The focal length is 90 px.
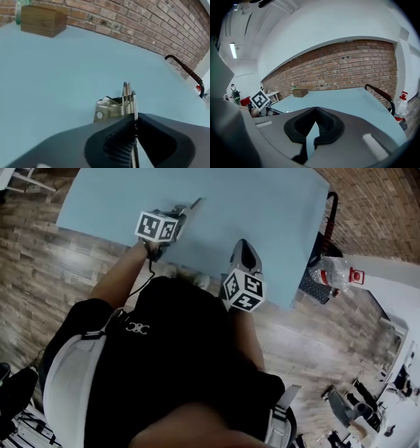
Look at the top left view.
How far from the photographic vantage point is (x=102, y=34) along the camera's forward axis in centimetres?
59.4

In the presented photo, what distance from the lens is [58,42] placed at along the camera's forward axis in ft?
1.195

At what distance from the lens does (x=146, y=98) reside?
27.0 cm

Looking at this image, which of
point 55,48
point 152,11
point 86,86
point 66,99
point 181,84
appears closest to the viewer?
point 66,99

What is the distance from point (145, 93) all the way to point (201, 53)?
1293 millimetres

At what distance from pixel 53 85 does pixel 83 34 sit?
0.384 metres

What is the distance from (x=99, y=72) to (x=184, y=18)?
87.6 cm

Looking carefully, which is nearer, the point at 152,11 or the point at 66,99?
the point at 66,99

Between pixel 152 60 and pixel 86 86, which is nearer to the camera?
pixel 86 86

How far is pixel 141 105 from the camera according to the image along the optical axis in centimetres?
24.8

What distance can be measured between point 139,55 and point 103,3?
0.413 meters

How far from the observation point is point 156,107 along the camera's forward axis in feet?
0.828

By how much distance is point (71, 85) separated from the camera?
9.50 inches

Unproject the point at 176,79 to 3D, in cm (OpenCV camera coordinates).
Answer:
(44.0, -1.6, 44.1)

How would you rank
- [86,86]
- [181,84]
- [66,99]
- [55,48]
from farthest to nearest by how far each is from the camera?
[181,84] → [55,48] → [86,86] → [66,99]

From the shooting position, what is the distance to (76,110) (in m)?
0.201

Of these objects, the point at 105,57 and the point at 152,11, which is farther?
the point at 152,11

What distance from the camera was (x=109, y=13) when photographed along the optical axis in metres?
0.490

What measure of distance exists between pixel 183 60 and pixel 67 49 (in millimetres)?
1193

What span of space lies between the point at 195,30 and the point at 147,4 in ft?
2.114

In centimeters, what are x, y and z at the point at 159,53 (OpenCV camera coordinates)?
(51.2, -29.5, 71.6)

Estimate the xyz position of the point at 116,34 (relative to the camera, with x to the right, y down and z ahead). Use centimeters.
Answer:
(6.4, -35.5, 59.8)

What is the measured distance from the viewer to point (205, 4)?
0.252 metres
